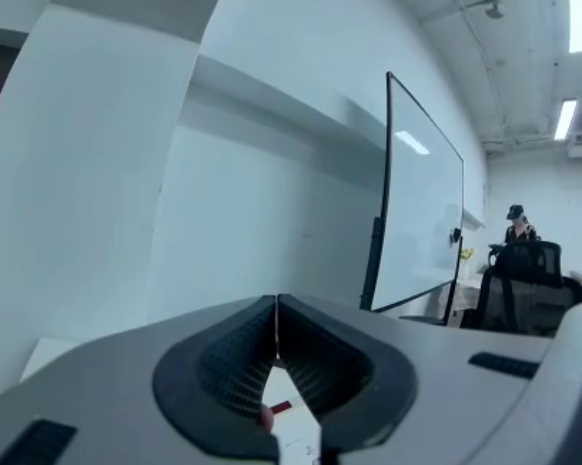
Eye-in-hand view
The range from the camera to the surface at (325, 83) is 0.664 meters.
Seen from the camera, the surface at (130, 246) lies at a depth of 0.375 meters.
The distance from the surface at (425, 101) to the surface at (288, 261) is 1.549 meters.
The camera sees the surface at (233, 137) at a depth of 0.635 meters.
The depth of the surface at (288, 261) is 0.850 meters.
